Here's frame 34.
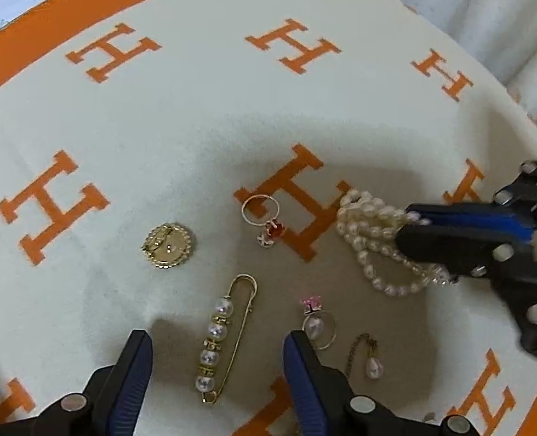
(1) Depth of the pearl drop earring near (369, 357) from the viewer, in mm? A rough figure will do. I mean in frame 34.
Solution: 133
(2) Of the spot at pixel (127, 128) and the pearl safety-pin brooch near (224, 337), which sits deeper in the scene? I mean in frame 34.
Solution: spot at pixel (127, 128)
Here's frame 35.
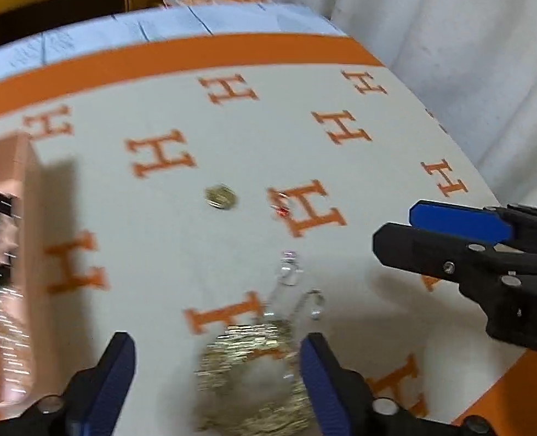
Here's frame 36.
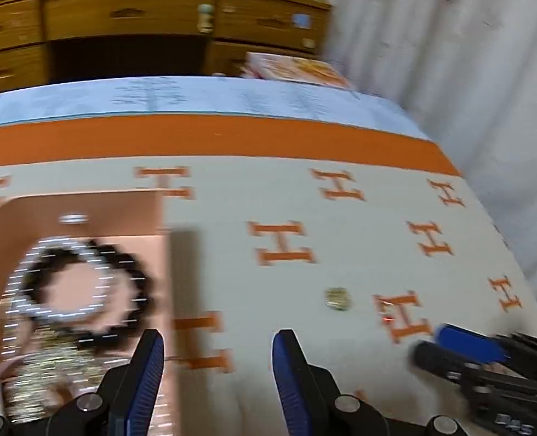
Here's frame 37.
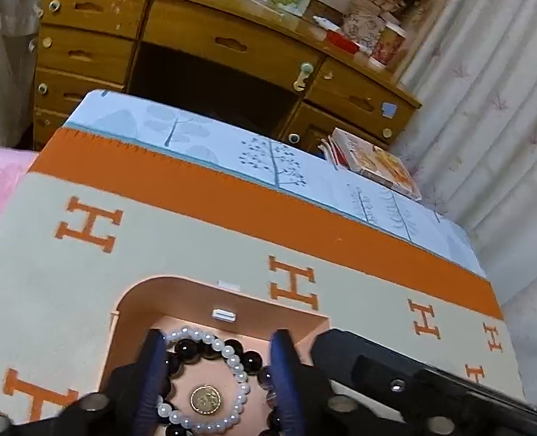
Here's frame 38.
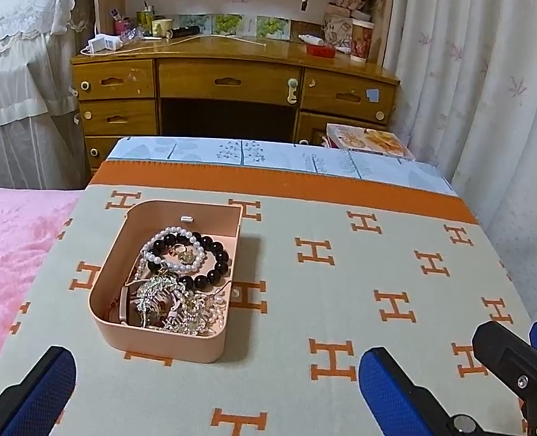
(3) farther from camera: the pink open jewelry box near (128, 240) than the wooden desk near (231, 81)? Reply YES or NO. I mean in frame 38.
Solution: NO
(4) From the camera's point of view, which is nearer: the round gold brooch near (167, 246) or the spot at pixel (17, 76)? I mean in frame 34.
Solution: round gold brooch near (167, 246)
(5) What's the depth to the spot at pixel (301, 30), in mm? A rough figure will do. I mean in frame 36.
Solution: 930
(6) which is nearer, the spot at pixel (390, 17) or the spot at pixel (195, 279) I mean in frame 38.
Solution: spot at pixel (195, 279)
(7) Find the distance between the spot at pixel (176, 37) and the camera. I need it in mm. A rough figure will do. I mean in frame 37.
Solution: 817
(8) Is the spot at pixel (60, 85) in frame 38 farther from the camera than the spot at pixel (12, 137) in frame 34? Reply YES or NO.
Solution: YES
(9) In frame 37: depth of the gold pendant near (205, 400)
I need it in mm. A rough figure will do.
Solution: 182
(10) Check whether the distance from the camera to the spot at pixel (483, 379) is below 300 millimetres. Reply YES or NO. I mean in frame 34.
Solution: YES
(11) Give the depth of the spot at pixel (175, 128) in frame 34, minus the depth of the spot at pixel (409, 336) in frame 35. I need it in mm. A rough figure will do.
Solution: -54
